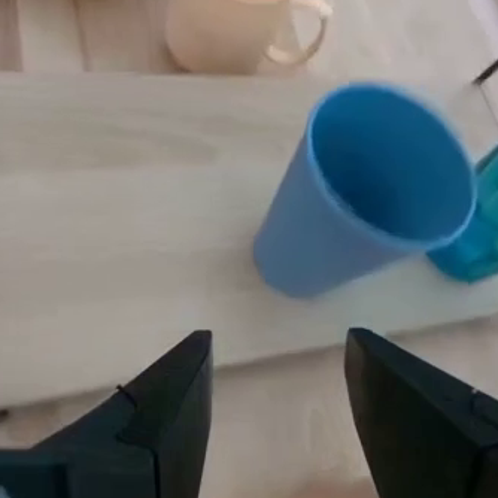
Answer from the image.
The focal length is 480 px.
If you crop this photo from the bottom edge upward, is the tan mug at <221, 26> the last of the two to be cut away, compared with the blue cup at <373, 202>?
yes

If air were blown at the blue cup at <373, 202> from the photo's middle outward, which way would the blue cup at <373, 202> be pushed, left or right?
right

Suppose a calibration error shifted a marker from the pale handle at <291, 60> to the blue cup at <373, 202>. In which direction is the shift, left or right?
right

If both were the same real size, which would look bigger in the photo: the pale handle at <291, 60> or the blue cup at <373, 202>?
the blue cup

